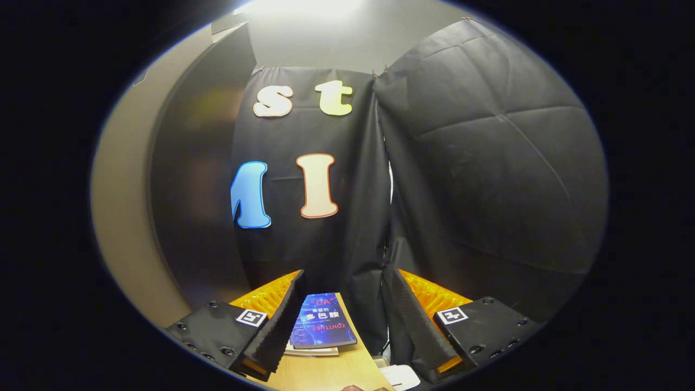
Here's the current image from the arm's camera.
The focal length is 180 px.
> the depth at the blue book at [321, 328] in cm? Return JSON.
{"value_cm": 33.8}
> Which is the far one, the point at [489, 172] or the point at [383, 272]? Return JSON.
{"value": "point at [383, 272]"}
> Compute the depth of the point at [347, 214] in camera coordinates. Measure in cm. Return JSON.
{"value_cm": 82.7}
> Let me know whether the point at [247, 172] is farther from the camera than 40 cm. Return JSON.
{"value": true}
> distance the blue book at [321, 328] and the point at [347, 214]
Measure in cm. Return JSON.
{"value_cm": 58.2}
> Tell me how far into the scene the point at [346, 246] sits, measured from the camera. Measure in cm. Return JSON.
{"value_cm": 83.1}
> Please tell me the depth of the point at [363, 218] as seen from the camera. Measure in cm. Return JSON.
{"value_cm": 80.9}
